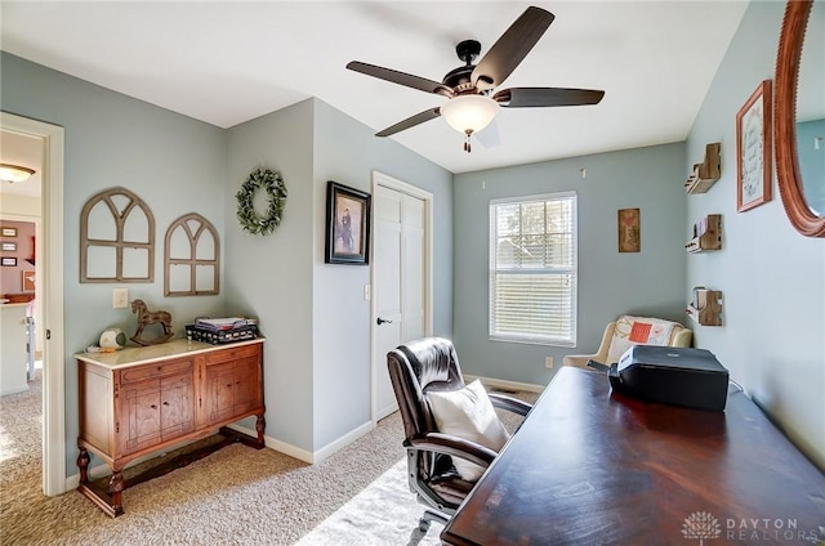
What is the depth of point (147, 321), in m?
2.459
